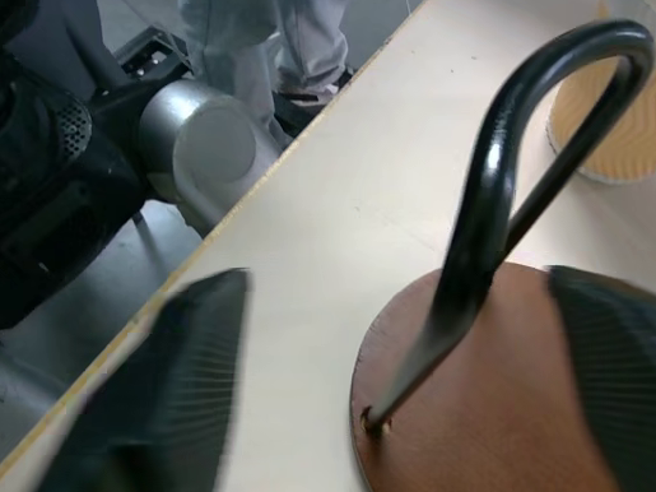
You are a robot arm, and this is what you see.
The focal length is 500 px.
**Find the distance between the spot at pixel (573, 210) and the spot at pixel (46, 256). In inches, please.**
approx 11.8 inches

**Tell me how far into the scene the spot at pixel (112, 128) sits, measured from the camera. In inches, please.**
Around 14.0 inches.

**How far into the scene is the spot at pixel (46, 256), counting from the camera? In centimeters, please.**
Depth: 31.5 centimeters.

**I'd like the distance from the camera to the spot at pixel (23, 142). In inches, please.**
Estimated at 11.2 inches.

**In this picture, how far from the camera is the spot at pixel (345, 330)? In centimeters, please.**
About 18.1 centimeters.

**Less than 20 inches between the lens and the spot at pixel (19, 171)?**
Yes

